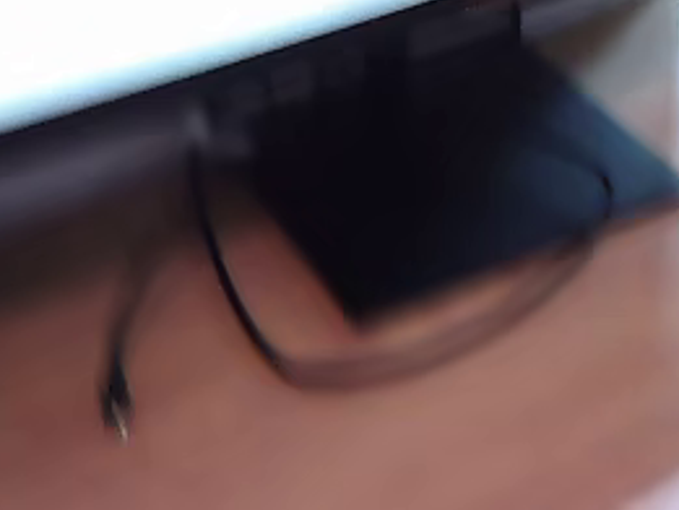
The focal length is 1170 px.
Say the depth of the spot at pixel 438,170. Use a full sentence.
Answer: The estimated depth of the spot at pixel 438,170 from the camera is 566 mm.
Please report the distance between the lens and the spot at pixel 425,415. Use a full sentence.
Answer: Along the camera's viewing axis, the spot at pixel 425,415 is 459 mm out.
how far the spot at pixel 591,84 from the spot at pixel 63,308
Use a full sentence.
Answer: The distance of the spot at pixel 591,84 from the spot at pixel 63,308 is about 298 mm.
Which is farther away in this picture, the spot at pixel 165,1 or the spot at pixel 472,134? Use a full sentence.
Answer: Comparing the spot at pixel 165,1 with the spot at pixel 472,134, the object at greater depth is the spot at pixel 472,134.
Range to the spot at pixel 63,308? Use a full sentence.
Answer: The depth of the spot at pixel 63,308 is 524 mm.
